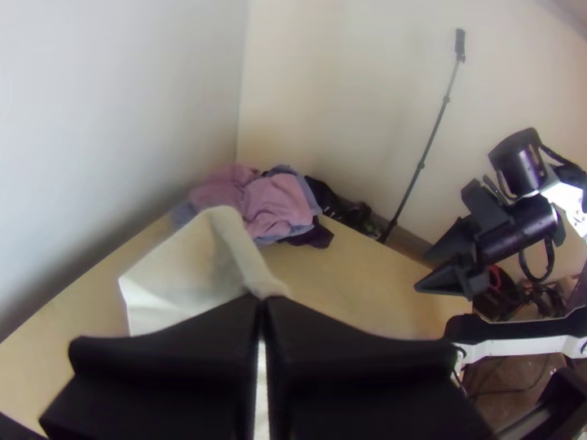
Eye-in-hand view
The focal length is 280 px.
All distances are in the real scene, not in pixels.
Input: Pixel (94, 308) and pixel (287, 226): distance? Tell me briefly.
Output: 41.3 centimetres or so.
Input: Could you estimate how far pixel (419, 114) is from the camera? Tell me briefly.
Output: That's 147.5 centimetres.
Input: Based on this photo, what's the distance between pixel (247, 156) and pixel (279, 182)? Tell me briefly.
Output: Just about 68.2 centimetres.
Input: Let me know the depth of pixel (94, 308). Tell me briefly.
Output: 40.0 centimetres from the camera.
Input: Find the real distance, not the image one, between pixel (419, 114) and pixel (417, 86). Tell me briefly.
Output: My estimate is 16.9 centimetres.
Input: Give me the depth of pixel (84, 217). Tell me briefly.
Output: Approximately 57.6 centimetres.
